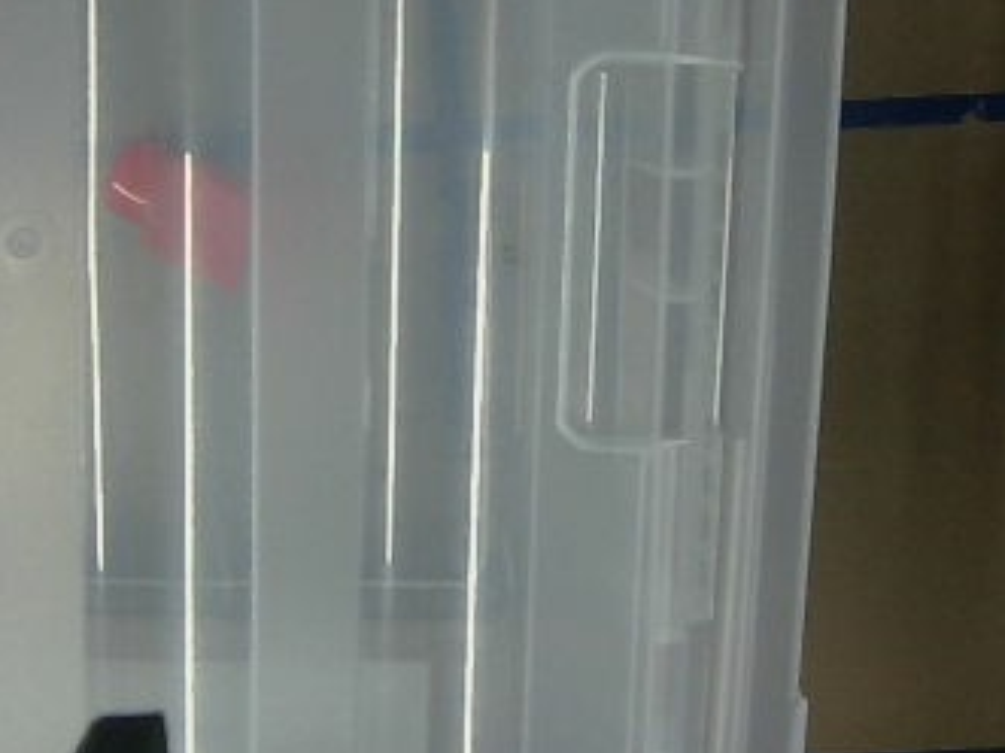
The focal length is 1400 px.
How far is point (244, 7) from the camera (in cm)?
30.0
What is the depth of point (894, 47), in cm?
47.8
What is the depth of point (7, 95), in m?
0.30
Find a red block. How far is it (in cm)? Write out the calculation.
Pixel: (192, 183)
Endpoints: (163, 255), (205, 167)
Size in pixels = sqrt((205 - 163)^2 + (255 - 167)^2) = 98 px
True size: about 2.2 cm
Distance = focal length * true size / size in pixels = 1400 * 2.2 / 98 = 31.4 cm
